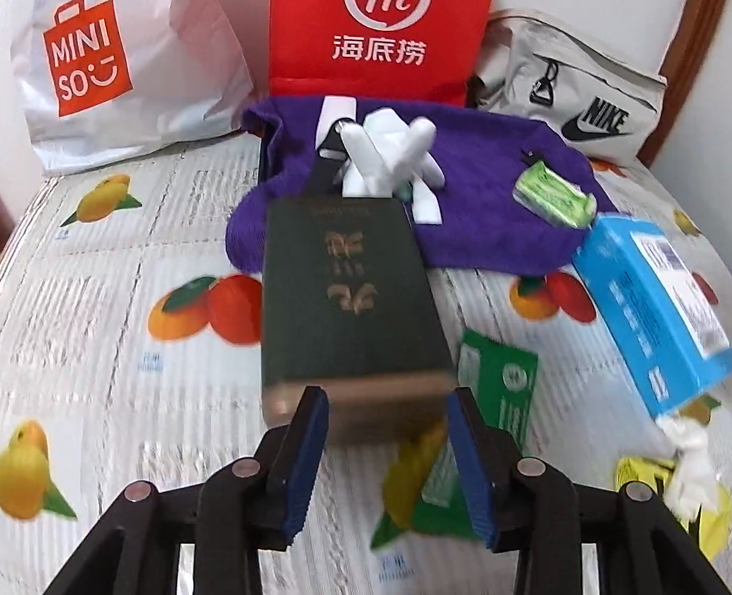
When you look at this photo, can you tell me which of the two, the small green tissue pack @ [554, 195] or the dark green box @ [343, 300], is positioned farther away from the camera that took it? The small green tissue pack is deeper.
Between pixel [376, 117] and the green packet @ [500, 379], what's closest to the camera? The green packet @ [500, 379], it seems.
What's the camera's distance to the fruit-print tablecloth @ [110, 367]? 0.183 m, roughly.
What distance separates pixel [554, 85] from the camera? 0.366 m or so.
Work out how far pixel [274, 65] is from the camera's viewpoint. Somewhere near 0.326 m.
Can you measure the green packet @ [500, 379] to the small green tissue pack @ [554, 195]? Best guess: 0.192 m.
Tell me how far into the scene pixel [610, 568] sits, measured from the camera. Estimated at 0.048 m.
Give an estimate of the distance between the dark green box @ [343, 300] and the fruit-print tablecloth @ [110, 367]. It comes to 0.153 m.
